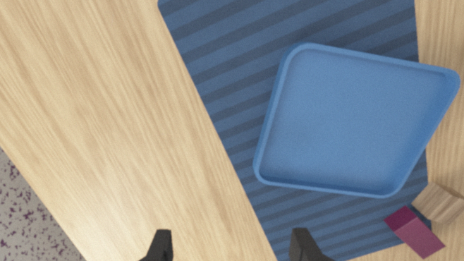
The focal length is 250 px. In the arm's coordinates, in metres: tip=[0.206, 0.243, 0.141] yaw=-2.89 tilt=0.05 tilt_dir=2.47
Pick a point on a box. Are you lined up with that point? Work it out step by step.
Box: at (414, 232)
Going straight down, the gripper lands at: (218, 135)
Error right in the picture ≈ 0.241 m
Error up in the picture ≈ -0.127 m
Picture right, in the arm's axes = (cos(yaw), sin(yaw)) = (cos(-2.89), sin(-2.89)) = (-0.969, -0.249)
Picture up, in the arm's axes = (-sin(yaw), cos(yaw)) = (0.249, -0.969)
Move = error right × picture right + error up × picture up = 0.241 × (-0.969, -0.249) + (-0.127) × (0.249, -0.969) = (-0.265, 0.063) m
New position = tip + move = (0.206, 0.243) + (-0.265, 0.063) = (-0.059, 0.306) m
Length of the move = √((-0.265)² + 0.063²) = 0.272 m
Lined up (within 0.02 m)? 0.272 ≥ 0.02, so no
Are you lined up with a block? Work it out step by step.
Block: at (441, 203)
Going straight down, the gripper lands at: (218, 135)
Error right in the picture ≈ 0.253 m
Error up in the picture ≈ -0.079 m
Picture right, in the arm's axes = (cos(yaw), sin(yaw)) = (cos(-2.89), sin(-2.89)) = (-0.969, -0.249)
Picture up, in the arm's axes = (-sin(yaw), cos(yaw)) = (0.249, -0.969)
Move = error right × picture right + error up × picture up = 0.253 × (-0.969, -0.249) + (-0.079) × (0.249, -0.969) = (-0.265, 0.014) m
New position = tip + move = (0.206, 0.243) + (-0.265, 0.014) = (-0.059, 0.257) m
Length of the move = √((-0.265)² + 0.014²) = 0.265 m
Lined up (within 0.02 m)? 0.265 ≥ 0.02, so no
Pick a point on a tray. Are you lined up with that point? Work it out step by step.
Tray: at (350, 120)
Going straight down, the gripper lands at: (218, 135)
Error right in the picture ≈ 0.139 m
Error up in the picture ≈ 0.017 m
Picture right, in the arm's axes = (cos(yaw), sin(yaw)) = (cos(-2.89), sin(-2.89)) = (-0.969, -0.249)
Picture up, in the arm's axes = (-sin(yaw), cos(yaw)) = (0.249, -0.969)
Move = error right × picture right + error up × picture up = 0.139 × (-0.969, -0.249) + 0.017 × (0.249, -0.969) = (-0.130, -0.051) m
New position = tip + move = (0.206, 0.243) + (-0.130, -0.051) = (0.076, 0.192) m
Length of the move = √((-0.130)² + (-0.051)²) = 0.140 m
Lined up (within 0.02 m)? 0.140 ≥ 0.02, so no
